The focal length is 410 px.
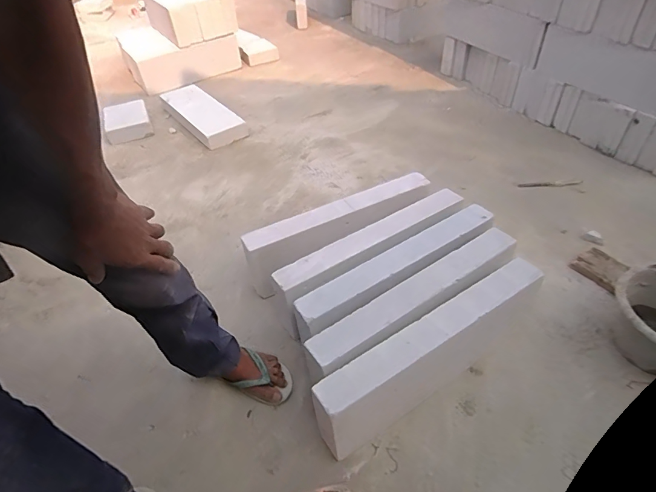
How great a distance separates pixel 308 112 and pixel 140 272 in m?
1.515

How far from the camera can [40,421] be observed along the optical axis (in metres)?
0.569

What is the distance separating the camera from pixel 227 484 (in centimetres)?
84.2

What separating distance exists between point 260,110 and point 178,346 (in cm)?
138.7

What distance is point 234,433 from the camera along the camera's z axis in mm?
914

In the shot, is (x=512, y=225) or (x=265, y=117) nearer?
(x=512, y=225)

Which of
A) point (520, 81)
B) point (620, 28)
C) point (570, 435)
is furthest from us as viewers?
point (520, 81)

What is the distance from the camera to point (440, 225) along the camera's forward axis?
1079 millimetres

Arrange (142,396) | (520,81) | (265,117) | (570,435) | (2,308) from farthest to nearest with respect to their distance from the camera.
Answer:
(265,117)
(520,81)
(2,308)
(142,396)
(570,435)

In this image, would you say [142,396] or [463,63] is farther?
[463,63]

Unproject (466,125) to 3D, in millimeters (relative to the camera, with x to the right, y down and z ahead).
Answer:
(601, -524, 1770)

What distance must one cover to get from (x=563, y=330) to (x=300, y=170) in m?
1.054

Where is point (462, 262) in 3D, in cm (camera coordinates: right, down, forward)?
(31.8, 3.8, 96.1)

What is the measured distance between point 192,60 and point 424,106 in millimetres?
1257

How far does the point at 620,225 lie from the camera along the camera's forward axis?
50.22 inches

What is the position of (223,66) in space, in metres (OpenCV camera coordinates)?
(-0.573, -0.982, 2.233)

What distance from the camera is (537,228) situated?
4.241 ft

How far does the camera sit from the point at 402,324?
0.853 meters

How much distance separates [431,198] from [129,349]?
912 mm

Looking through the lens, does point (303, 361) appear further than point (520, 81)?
No

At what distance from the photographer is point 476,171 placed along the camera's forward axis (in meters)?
1.548

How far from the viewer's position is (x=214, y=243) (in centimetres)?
128.8

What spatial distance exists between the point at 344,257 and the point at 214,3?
1773mm
